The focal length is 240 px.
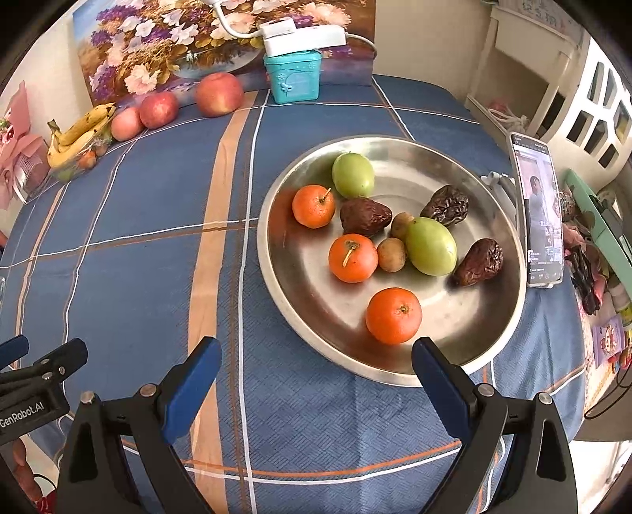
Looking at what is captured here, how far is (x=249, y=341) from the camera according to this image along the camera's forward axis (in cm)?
17.3

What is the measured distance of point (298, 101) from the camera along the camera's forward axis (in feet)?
1.042

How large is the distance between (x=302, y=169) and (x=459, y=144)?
0.253 m

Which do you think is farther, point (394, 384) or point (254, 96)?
point (254, 96)

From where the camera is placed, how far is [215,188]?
0.235m

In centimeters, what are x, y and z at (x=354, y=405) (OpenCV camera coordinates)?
(2.8, 9.4, 15.1)

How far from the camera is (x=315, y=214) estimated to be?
0.192 meters

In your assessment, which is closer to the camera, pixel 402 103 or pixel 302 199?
pixel 302 199

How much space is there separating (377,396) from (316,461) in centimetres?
6.5

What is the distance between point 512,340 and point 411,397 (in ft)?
0.381

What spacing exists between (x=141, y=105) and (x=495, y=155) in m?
0.617

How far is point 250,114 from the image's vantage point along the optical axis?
29.6cm

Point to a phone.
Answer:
[539, 214]

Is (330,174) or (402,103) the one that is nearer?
(330,174)

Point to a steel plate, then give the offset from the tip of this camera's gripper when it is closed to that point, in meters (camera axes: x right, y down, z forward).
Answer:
[421,172], offset (0.115, -0.144, 0.103)

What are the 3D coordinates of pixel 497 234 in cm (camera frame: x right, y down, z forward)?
(18.1, -3.7, 19.0)

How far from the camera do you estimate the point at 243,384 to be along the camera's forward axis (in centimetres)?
15.8

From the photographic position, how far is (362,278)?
0.175 m

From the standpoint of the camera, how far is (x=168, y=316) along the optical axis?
18.0 centimetres
